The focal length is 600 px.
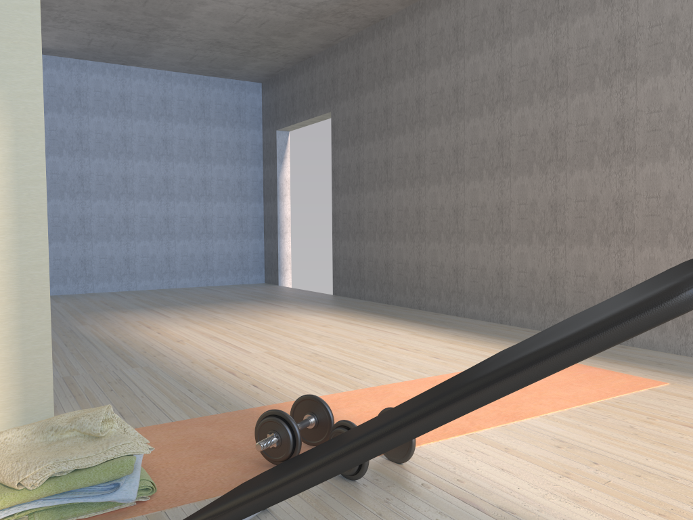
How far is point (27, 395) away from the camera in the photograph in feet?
7.28

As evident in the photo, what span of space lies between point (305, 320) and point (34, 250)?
9.38 feet

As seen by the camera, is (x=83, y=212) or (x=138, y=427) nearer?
(x=138, y=427)

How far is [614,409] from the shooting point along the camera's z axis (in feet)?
8.00

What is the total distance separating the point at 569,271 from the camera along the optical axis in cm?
408

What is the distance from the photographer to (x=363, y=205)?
20.4ft

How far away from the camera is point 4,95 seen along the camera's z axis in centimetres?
214

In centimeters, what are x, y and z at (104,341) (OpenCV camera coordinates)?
(-163, 55, 404)

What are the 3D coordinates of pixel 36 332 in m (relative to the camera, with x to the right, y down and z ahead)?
(-1.15, 0.27, 2.23)

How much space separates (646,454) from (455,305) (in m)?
3.13

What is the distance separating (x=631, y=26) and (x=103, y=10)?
4469 mm

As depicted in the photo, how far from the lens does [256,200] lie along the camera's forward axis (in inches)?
327

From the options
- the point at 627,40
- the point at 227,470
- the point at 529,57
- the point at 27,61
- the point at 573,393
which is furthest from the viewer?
the point at 529,57

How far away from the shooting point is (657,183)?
11.6 feet

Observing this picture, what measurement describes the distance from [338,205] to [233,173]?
2.12 metres

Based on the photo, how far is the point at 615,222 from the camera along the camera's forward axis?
12.4 ft

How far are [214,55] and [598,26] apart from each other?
4.50m

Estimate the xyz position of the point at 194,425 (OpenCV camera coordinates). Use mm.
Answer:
(-576, 627, 2274)

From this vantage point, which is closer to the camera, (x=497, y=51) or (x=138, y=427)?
(x=138, y=427)

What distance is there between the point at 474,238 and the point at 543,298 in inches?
32.1

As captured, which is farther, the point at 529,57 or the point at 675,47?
the point at 529,57

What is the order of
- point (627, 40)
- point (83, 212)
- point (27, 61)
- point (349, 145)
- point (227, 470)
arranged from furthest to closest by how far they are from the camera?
point (83, 212)
point (349, 145)
point (627, 40)
point (27, 61)
point (227, 470)

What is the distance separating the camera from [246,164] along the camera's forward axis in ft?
26.9
